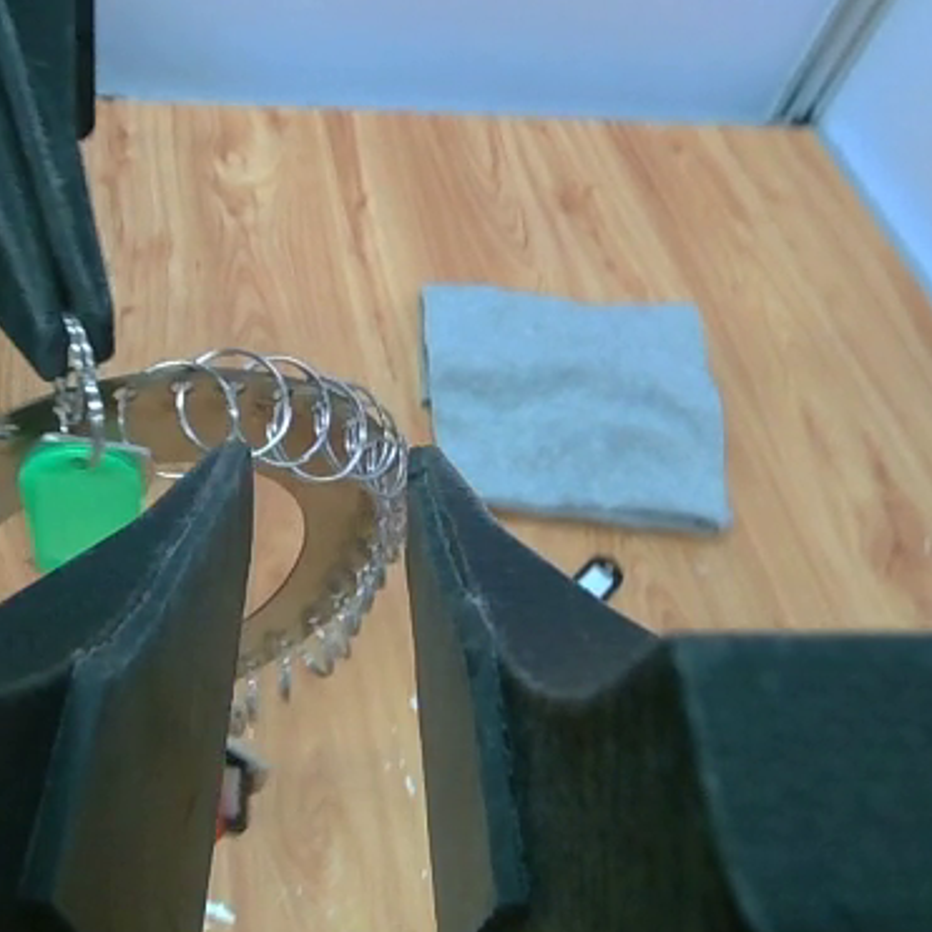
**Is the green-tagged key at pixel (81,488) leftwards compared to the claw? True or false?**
True

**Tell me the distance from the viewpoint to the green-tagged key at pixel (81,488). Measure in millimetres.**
About 179 millimeters

